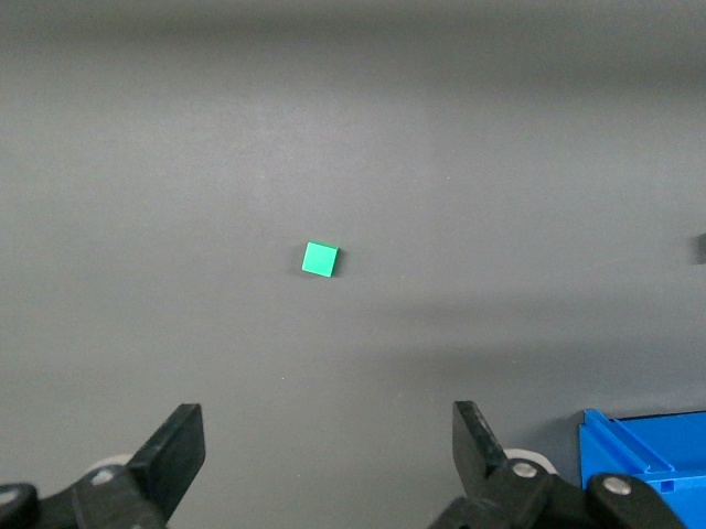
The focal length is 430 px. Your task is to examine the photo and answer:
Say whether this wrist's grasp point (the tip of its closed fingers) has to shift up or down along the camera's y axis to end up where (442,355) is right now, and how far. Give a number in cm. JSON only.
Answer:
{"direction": "down", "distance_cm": 5.2}

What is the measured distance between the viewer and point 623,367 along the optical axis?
0.562 metres

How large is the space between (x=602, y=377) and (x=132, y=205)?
0.657 meters

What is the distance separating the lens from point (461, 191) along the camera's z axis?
1.767 feet

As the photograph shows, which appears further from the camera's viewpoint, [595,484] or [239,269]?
[239,269]

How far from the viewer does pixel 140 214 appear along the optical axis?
1.809 feet

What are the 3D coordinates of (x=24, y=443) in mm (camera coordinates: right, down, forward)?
(-463, 244, 593)

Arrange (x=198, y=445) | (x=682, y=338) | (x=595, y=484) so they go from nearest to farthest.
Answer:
(x=595, y=484) → (x=198, y=445) → (x=682, y=338)

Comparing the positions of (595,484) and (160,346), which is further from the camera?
(160,346)

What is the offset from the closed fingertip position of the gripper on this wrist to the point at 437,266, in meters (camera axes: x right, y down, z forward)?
(0.114, -0.066, 0.387)

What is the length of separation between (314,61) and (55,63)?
32.3cm

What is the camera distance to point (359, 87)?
20.69 inches

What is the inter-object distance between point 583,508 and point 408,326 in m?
0.464

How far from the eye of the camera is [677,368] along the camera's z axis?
1.839 feet

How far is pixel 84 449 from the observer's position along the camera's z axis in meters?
0.593

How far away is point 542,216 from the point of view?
540mm

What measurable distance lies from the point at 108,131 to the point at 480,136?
0.469 meters

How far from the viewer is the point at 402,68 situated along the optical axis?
0.521 metres

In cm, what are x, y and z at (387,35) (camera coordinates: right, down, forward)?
(3.8, -28.4, 51.6)

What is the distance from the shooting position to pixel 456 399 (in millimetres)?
572

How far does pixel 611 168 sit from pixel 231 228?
1.606ft

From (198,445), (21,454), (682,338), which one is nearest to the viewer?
(198,445)

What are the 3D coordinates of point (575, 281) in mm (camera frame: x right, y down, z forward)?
(283, 16, 550)

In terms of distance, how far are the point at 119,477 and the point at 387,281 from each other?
0.462 metres

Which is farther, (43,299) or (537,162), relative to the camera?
(43,299)

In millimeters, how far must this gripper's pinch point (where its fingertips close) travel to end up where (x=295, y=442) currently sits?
463

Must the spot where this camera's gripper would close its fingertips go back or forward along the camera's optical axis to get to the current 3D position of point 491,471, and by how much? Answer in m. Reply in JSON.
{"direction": "back", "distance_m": 0.052}
